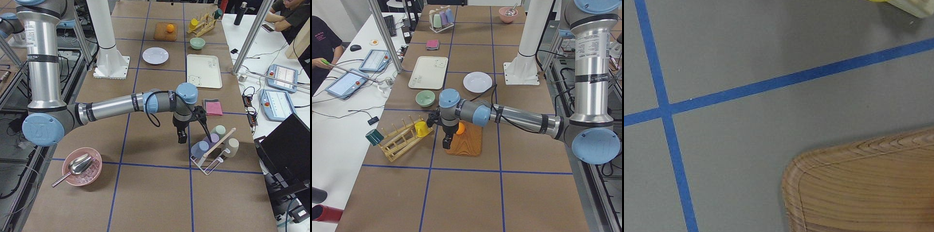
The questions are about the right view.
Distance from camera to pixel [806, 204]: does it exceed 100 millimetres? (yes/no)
yes
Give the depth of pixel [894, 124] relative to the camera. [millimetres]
348 millimetres
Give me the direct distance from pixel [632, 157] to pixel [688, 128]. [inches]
2.4 inches
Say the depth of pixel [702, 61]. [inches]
13.8 inches
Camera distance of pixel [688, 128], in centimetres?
34.7 centimetres
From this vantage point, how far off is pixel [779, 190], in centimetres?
34.3 centimetres
